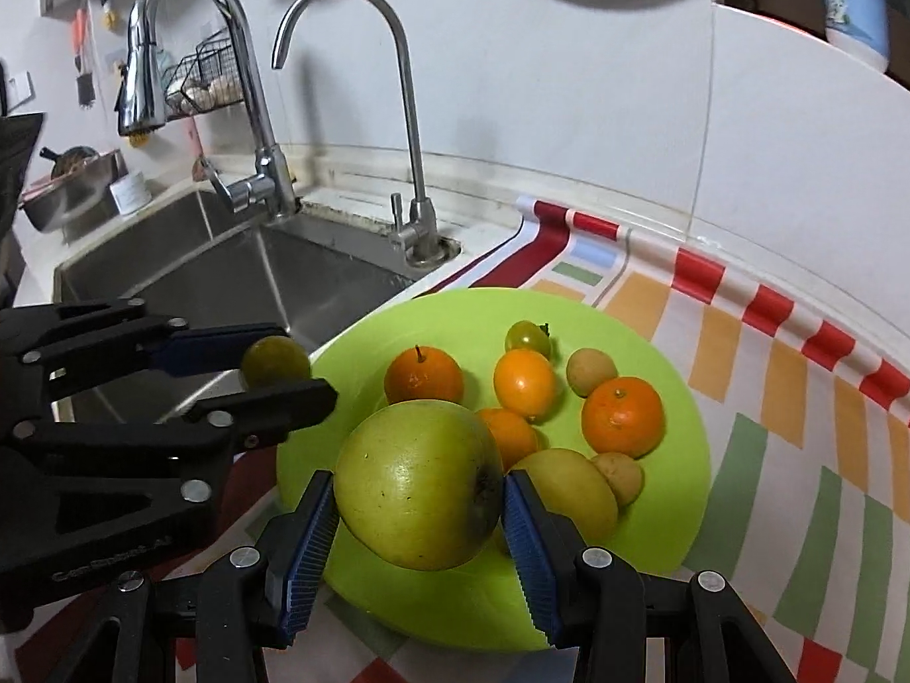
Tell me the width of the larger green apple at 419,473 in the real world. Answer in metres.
It measures about 0.045 meters.

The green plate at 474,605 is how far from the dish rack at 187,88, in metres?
About 0.785 meters apart.

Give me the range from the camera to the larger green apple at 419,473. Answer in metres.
0.091 meters or so.

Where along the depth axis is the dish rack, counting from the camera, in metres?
0.487 meters from the camera.

